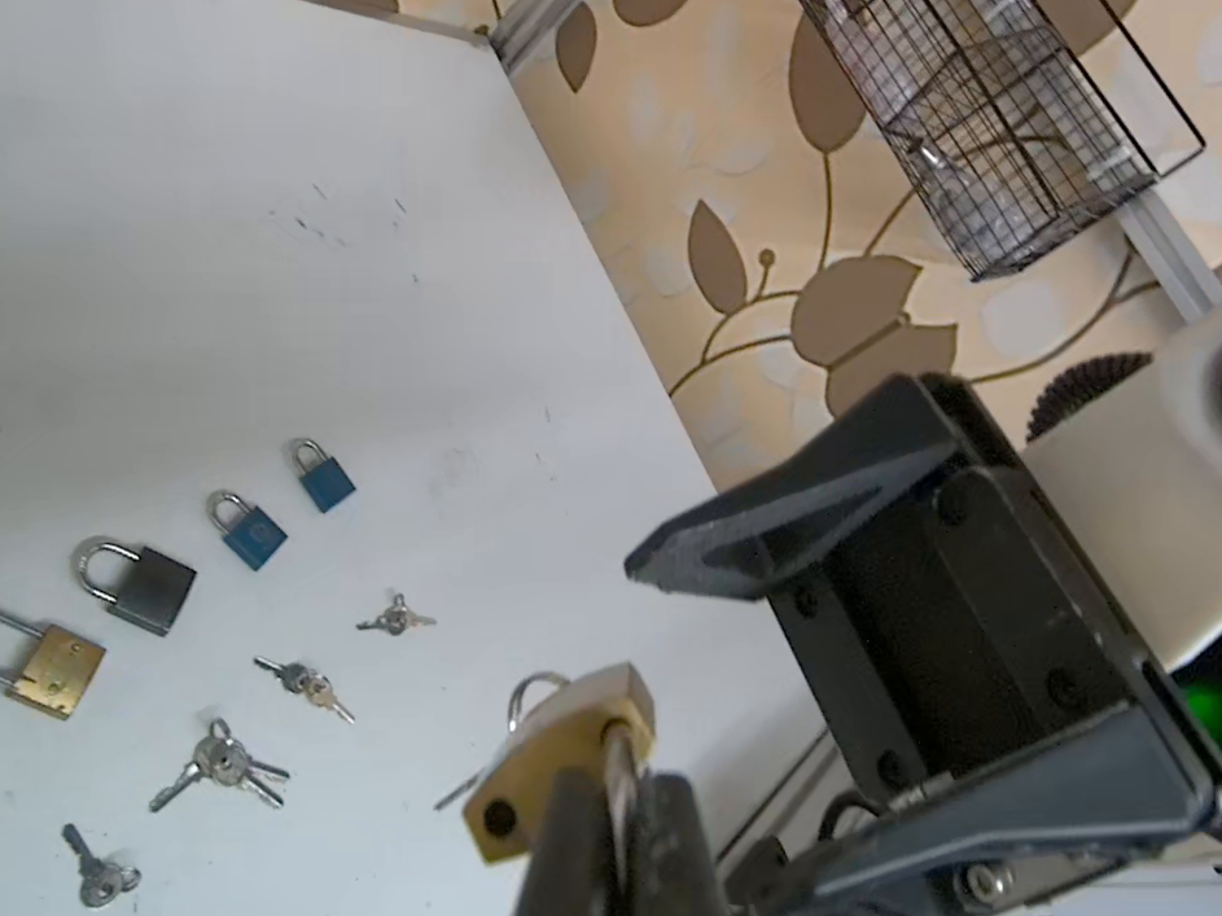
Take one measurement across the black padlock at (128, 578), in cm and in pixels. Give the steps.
Physical span ≈ 5.4 cm
Opposite edges: (74, 552), (182, 605)
Span in pixels = sqrt((182 - 74)^2 + (605 - 552)^2) = 120 px
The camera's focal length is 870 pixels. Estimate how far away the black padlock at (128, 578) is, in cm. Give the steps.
Depth = focal length * physical span / span in pixels = 870 * 5.4 / 120 = 39.1 cm
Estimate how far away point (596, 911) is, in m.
0.07
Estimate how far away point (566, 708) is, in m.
0.11
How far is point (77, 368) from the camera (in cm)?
45.3
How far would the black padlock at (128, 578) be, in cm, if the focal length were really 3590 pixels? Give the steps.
Depth = focal length * physical span / span in pixels = 3590 * 5.4 / 120 = 161.6 cm
